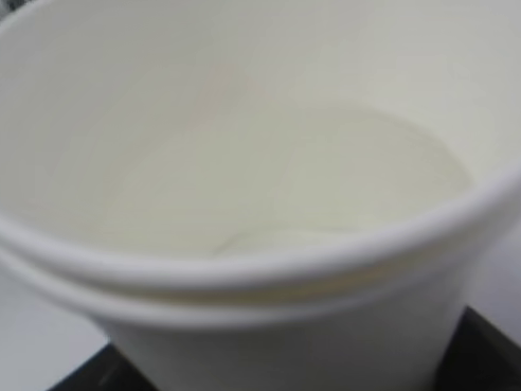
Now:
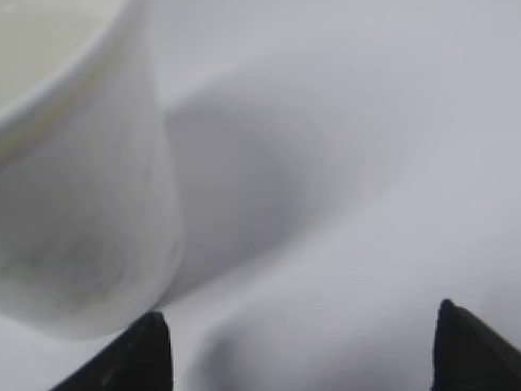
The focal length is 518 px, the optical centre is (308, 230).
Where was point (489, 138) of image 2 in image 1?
out of view
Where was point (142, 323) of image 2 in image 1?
on the gripper
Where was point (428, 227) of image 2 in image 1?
out of view
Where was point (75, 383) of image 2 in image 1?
on the gripper
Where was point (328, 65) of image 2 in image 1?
out of view
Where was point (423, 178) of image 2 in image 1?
out of view
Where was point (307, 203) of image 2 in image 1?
out of view
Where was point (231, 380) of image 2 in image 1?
out of view
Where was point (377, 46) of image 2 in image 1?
out of view
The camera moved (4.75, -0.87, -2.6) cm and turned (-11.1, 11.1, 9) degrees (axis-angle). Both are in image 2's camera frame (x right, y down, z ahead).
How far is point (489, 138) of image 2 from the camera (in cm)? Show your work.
Same point in image 1: out of view, so can't triangulate
Estimated depth ≈ 19.3 cm
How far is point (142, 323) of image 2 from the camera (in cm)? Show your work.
Same point in image 1: it moves with the camera, so can't triangulate
Estimated depth ≈ 10.9 cm
